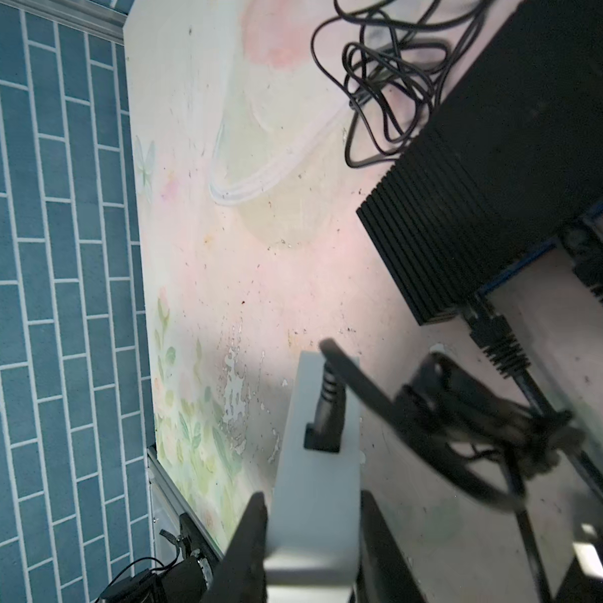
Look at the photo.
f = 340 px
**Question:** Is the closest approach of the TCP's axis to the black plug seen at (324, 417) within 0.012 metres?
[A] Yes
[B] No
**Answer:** B

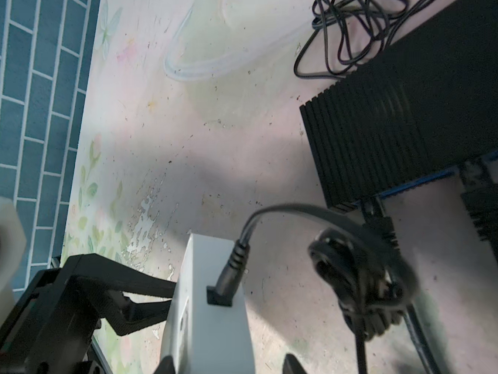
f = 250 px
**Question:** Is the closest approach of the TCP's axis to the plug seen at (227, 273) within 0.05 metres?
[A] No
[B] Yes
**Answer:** B

